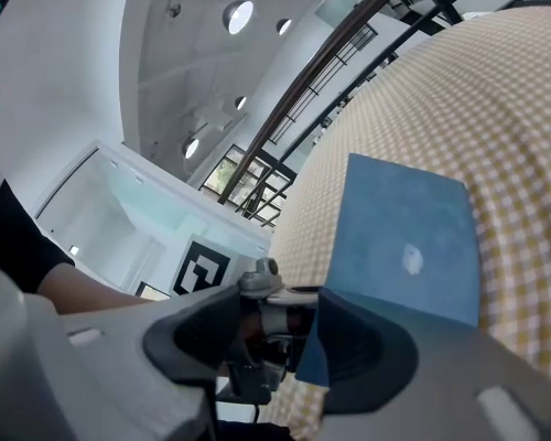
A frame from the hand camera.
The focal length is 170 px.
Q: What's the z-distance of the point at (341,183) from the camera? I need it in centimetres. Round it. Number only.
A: 37
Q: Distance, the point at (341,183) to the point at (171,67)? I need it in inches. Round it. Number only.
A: 184
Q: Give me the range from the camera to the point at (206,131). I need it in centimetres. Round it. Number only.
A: 429
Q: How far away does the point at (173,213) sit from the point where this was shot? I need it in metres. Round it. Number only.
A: 1.53
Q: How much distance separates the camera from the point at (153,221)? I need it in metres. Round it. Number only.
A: 1.41
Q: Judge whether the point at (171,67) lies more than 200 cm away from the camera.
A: Yep
